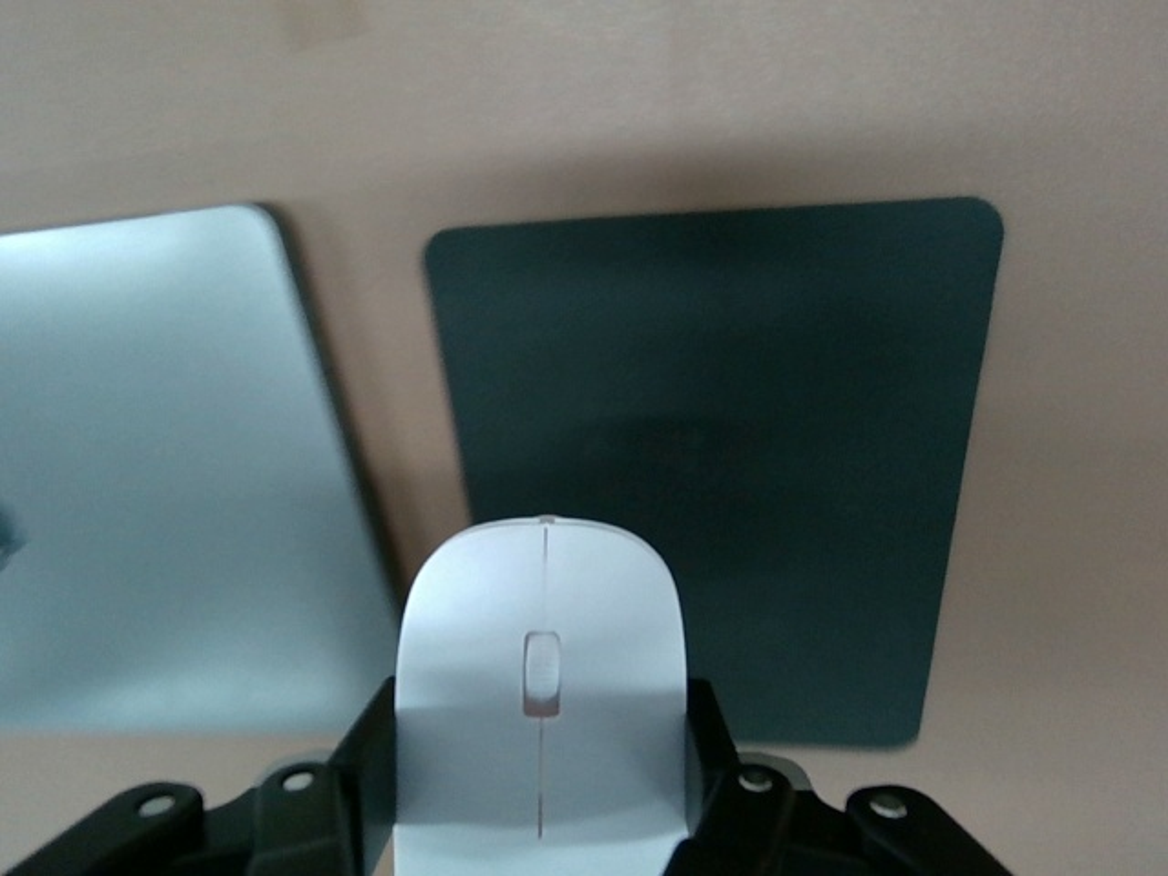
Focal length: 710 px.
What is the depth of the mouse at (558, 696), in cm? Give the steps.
Real size ≈ 5.8 cm
Opposite edges: (395, 696), (685, 696)
Size in the image = 685 - 395 = 290 px
Distance from the camera = focal length * real size / size in the image = 710 * 5.8 / 290 = 14.2 cm
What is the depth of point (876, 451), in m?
0.222
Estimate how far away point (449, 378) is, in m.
0.229
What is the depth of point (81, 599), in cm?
28.0
